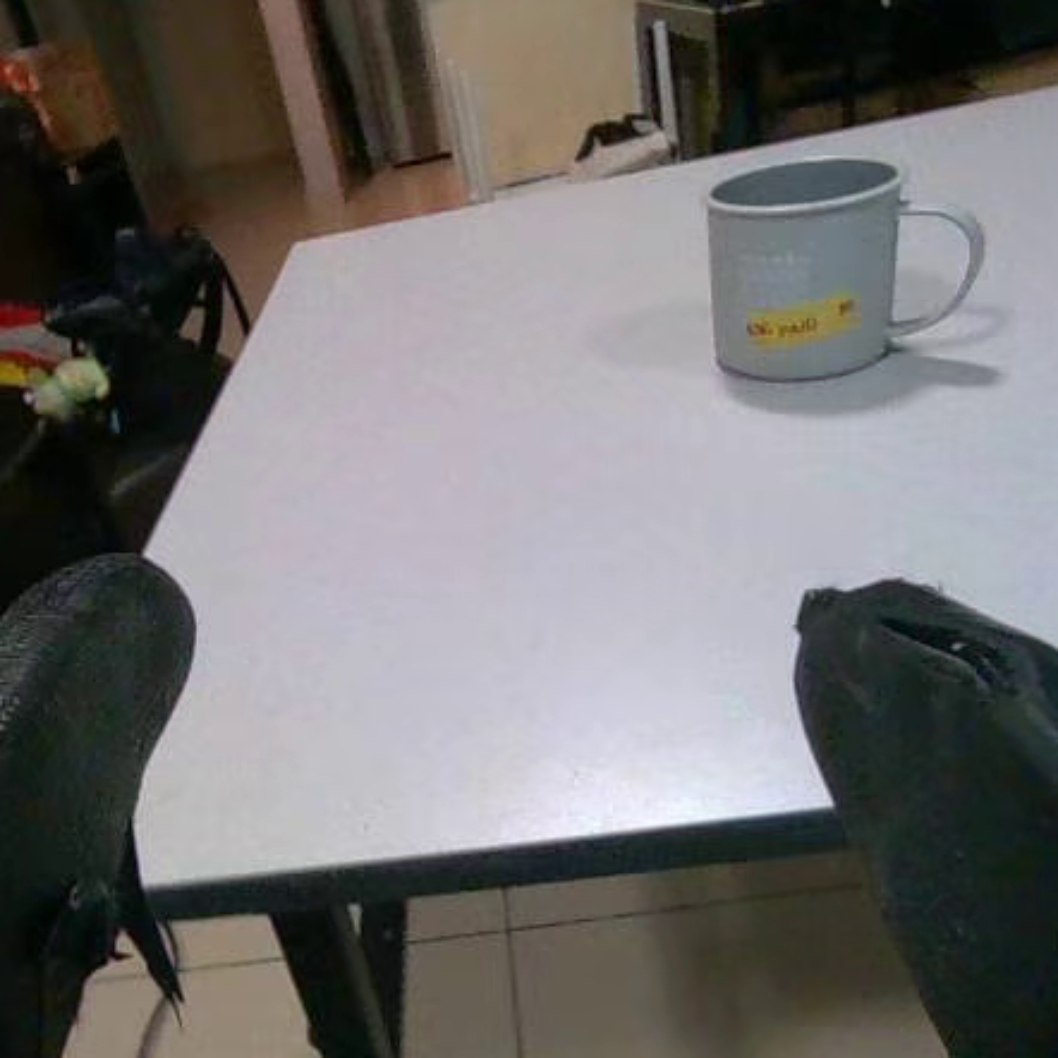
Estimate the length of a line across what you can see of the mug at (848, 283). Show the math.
Physical size ~ 9.6 cm
Endpoints: (841, 158), (854, 368)
Size in the image = sqrt((854 - 841)**2 + (368 - 158)**2) = 210 px
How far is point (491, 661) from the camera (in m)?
0.309
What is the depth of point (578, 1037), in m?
0.832
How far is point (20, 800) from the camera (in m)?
0.065
